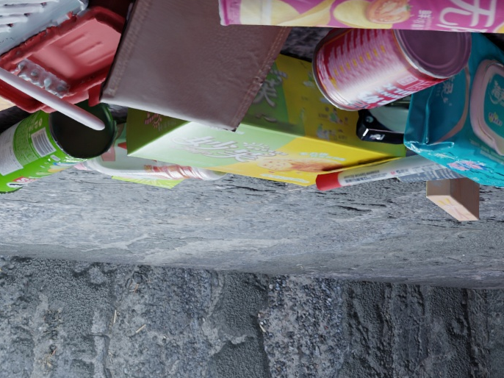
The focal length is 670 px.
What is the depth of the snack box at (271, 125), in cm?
61.4
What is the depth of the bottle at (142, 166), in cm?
74.2
